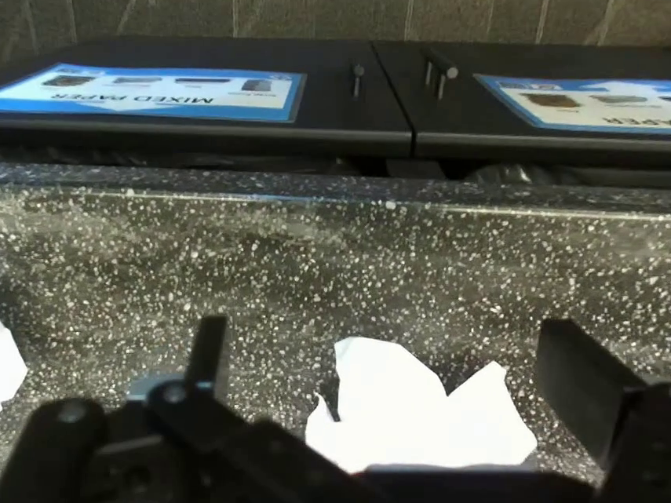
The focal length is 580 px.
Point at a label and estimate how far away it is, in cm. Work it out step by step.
Pixel: (72, 89)
Endpoints: (1, 87), (299, 97)
Size in the image = √((299 - 1)² + (97 - 87)²) = 298 px
Real size ≈ 28.9 cm
Depth = focal length × real size / size in the image = 580 × 28.9 / 298 = 56.2 cm
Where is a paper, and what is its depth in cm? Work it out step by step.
Pixel: (407, 424)
Endpoints: (316, 406), (510, 397)
Size in the image = √((510 - 316)² + (406 - 397)²) = 194 px
Real size ≈ 10.1 cm
Depth = focal length × real size / size in the image = 580 × 10.1 / 194 = 30.2 cm
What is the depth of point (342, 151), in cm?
44.3
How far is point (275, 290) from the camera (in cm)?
29.7
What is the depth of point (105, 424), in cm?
10.7
